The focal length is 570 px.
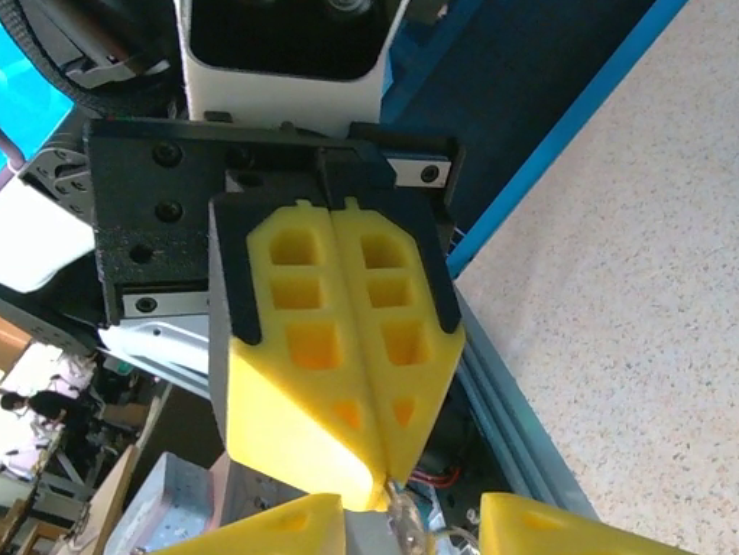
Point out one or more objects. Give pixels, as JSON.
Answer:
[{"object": "key", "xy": [404, 536]}]

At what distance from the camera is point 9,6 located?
0.621ft

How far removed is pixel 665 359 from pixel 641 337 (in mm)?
33

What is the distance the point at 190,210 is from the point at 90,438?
557.2 cm

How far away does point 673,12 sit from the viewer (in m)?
0.651

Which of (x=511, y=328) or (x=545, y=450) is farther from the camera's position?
(x=511, y=328)

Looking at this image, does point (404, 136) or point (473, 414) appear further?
point (473, 414)

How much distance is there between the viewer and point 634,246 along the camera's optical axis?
492 millimetres

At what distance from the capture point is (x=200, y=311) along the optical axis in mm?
171

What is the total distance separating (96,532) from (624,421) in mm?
1832

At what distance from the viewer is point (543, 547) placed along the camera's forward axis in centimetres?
6.8

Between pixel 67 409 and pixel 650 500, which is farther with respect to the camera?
pixel 67 409

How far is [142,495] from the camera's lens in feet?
2.638

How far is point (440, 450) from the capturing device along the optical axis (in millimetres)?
498

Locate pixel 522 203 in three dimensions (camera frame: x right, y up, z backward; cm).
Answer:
(19.0, 9.2, -69.7)

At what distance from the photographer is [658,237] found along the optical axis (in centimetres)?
47.2

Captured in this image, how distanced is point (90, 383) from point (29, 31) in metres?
5.359

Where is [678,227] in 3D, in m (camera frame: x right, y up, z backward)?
(0.259, 0.042, -0.460)
